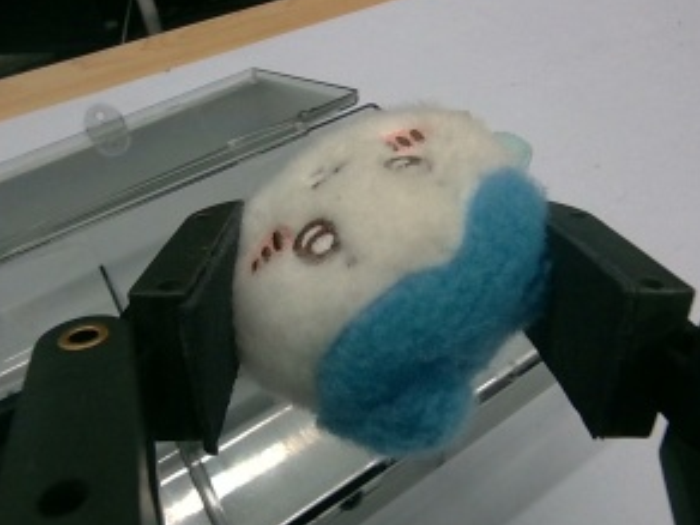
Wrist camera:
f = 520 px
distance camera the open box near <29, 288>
17.9 cm

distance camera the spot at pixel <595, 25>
34.7 cm

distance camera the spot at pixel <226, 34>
38.9 cm

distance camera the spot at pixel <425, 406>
7.2 cm

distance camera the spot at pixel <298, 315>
7.4 cm

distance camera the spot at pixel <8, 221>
24.5 cm

